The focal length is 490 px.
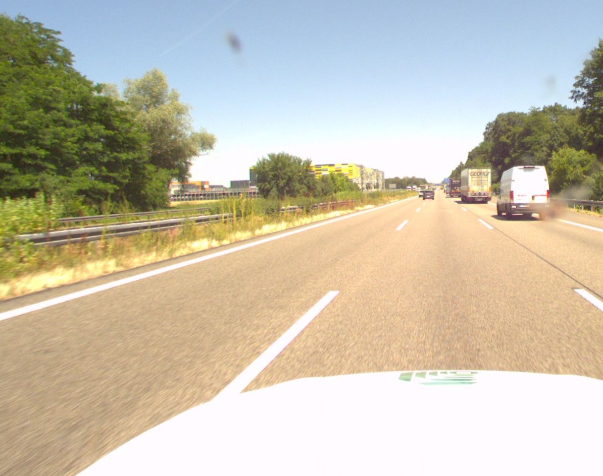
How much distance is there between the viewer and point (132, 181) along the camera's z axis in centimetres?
6359

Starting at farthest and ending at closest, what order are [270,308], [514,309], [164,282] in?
[164,282] → [270,308] → [514,309]

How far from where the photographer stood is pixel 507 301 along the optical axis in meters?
6.30

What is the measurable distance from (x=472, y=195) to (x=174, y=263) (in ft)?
142

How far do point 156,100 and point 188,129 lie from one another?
192 inches

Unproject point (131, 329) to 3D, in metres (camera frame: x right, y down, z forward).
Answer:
(-1.84, 1.00, 6.55)

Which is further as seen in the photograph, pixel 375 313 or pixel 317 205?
pixel 317 205

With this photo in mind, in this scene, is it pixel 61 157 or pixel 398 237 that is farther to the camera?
pixel 61 157

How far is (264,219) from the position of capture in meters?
23.0

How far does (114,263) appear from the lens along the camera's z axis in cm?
1182

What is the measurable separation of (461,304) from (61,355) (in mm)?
4408

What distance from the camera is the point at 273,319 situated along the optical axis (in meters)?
6.42

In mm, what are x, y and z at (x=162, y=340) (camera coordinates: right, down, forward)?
(-1359, 1046, 5910)

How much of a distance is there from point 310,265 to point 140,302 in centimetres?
372

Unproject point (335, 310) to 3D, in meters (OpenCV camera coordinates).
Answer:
(0.49, 0.93, 6.63)

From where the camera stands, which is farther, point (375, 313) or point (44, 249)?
point (44, 249)

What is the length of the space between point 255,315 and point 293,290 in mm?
1555

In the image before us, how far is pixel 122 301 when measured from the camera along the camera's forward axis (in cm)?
816

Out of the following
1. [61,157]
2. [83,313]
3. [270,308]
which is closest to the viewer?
[270,308]

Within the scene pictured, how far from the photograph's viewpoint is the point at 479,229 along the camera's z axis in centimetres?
1846

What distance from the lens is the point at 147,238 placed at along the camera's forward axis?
15.2m

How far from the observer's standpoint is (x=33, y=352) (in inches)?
228

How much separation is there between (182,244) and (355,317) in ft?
31.2
